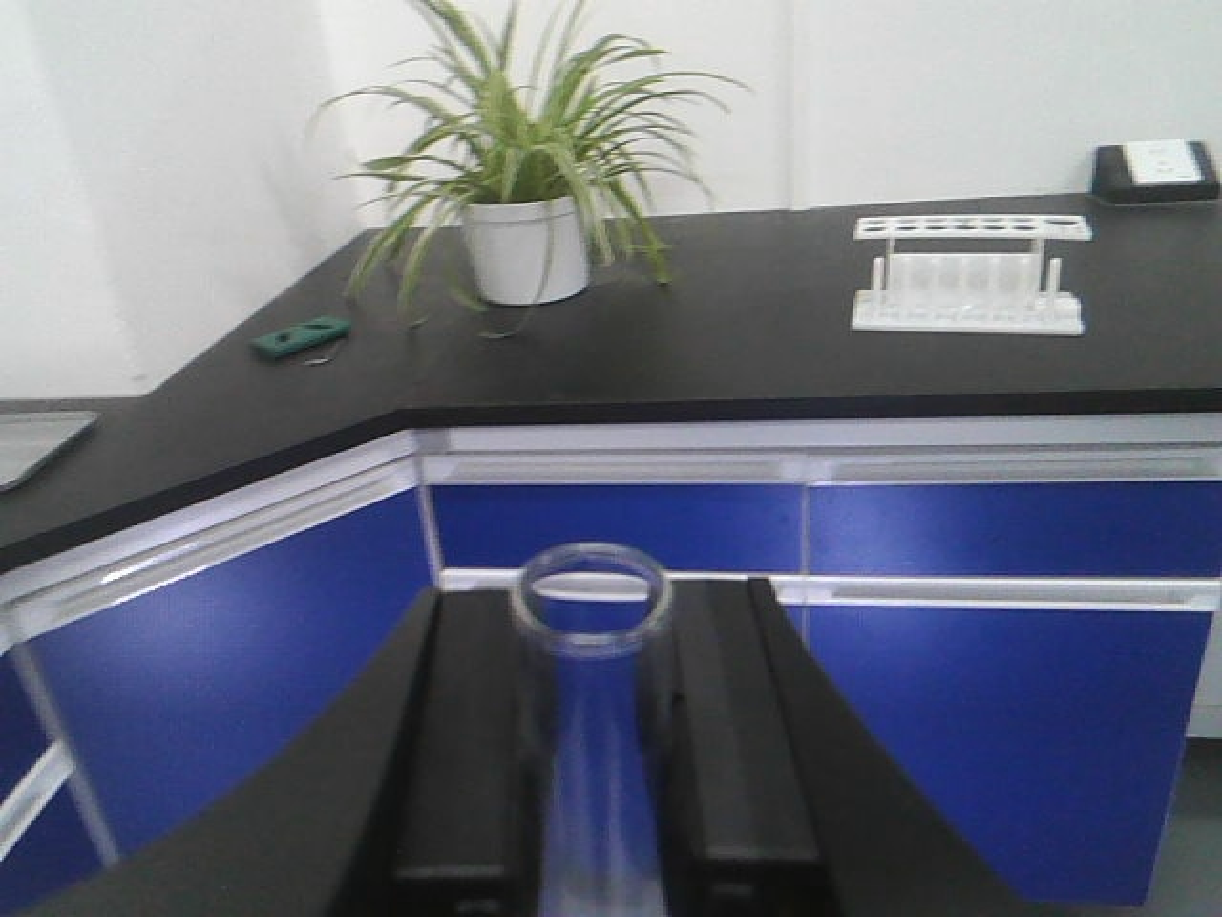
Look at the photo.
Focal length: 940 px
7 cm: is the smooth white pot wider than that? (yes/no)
Yes.
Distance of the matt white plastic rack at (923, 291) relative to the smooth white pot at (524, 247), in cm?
45.3
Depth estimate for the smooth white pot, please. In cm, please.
112.1
